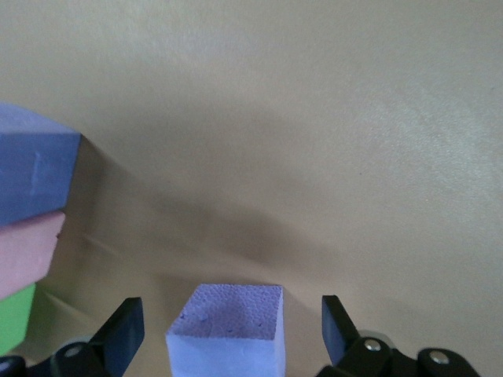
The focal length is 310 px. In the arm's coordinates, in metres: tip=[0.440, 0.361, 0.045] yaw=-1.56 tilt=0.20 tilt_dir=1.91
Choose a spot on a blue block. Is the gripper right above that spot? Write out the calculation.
Blue block: at (39, 148)
Going straight down, the gripper lands at: (250, 263)
Error right in the image ≈ -0.125 m
Error up in the image ≈ 0.081 m
Image right, in the arm's axes = (cos(yaw), sin(yaw)) = (cos(-1.56), sin(-1.56)) = (0.011, -1.000)
Image up, in the arm's axes = (-sin(yaw), cos(yaw)) = (1.000, 0.011)
Move = error right × image right + error up × image up = -0.125 × (0.011, -1.000) + 0.081 × (1.000, 0.011) = (0.080, 0.126) m
Target = tip + move = (0.440, 0.361) + (0.080, 0.126) = (0.520, 0.487) m
Distance to move = √(0.080² + 0.126²) = 0.149 m
Lined up (within 0.02 m)? 0.149 ≥ 0.02, so no
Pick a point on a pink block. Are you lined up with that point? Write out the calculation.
Pink block: at (28, 241)
Going straight down, the gripper lands at: (250, 263)
Error right in the image ≈ -0.152 m
Error up in the image ≈ 0.017 m
Image right, in the arm's axes = (cos(yaw), sin(yaw)) = (cos(-1.56), sin(-1.56)) = (0.011, -1.000)
Image up, in the arm's axes = (-sin(yaw), cos(yaw)) = (1.000, 0.011)
Move = error right × image right + error up × image up = -0.152 × (0.011, -1.000) + 0.017 × (1.000, 0.011) = (0.015, 0.152) m
Target = tip + move = (0.440, 0.361) + (0.015, 0.152) = (0.455, 0.513) m
Distance to move = √(0.015² + 0.152²) = 0.153 m
Lined up (within 0.02 m)? 0.153 ≥ 0.02, so no
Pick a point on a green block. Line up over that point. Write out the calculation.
Green block: at (14, 306)
Going straight down, the gripper lands at: (250, 263)
Error right in the image ≈ -0.186 m
Error up in the image ≈ -0.043 m
Image right, in the arm's axes = (cos(yaw), sin(yaw)) = (cos(-1.56), sin(-1.56)) = (0.011, -1.000)
Image up, in the arm's axes = (-sin(yaw), cos(yaw)) = (1.000, 0.011)
Move = error right × image right + error up × image up = -0.186 × (0.011, -1.000) + (-0.043) × (1.000, 0.011) = (-0.045, 0.186) m
Target = tip + move = (0.440, 0.361) + (-0.045, 0.186) = (0.395, 0.547) m
Distance to move = √((-0.045)² + 0.186²) = 0.191 m
Lined up before the move (within 0.02 m)? 0.191 ≥ 0.02, so no
